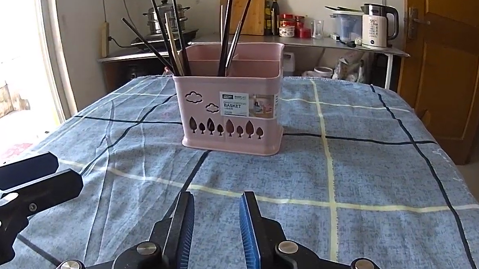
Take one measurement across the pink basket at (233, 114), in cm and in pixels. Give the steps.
True size ≈ 14.1 cm
Opposite edges: (177, 98), (279, 99)
Size in the image = √((279 - 177)² + (99 - 98)²) = 102 px
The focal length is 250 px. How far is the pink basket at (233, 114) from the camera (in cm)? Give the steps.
Distance from the camera = focal length · true size / size in the image = 250 · 14.1 / 102 = 34.6 cm
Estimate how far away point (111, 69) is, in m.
1.599
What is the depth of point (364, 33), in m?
1.070
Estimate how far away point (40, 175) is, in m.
0.159
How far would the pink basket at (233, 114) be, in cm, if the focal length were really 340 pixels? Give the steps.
Distance from the camera = focal length · true size / size in the image = 340 · 14.1 / 102 = 47.0 cm
